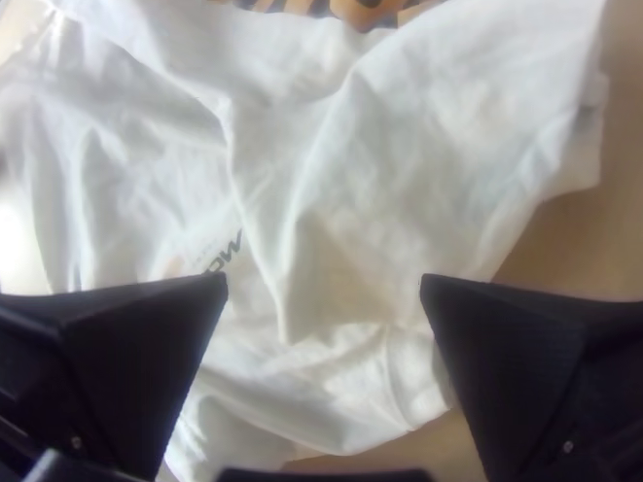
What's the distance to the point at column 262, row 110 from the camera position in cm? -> The camera is 16.7cm from the point at column 262, row 110.
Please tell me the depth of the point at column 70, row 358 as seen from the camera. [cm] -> 4.4cm from the camera.
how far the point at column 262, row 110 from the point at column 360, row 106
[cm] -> ~6.6cm
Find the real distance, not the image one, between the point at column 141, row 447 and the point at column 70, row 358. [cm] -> I'd say 3.7cm.
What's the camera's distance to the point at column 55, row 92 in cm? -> That's 24.3cm.
